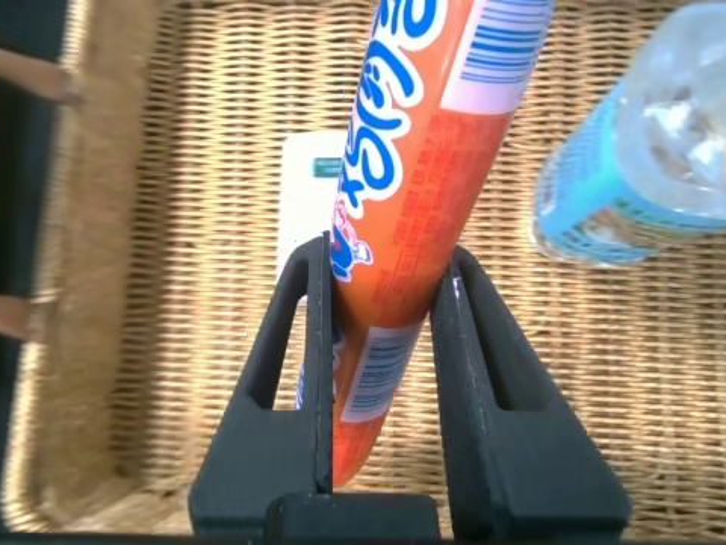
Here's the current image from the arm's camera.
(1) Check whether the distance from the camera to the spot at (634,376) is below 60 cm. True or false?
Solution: true
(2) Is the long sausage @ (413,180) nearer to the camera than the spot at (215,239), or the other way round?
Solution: The long sausage @ (413,180).
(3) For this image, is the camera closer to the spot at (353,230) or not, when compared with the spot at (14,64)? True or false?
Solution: true
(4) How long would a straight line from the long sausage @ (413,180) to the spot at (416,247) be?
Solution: Close to 1.5 cm.
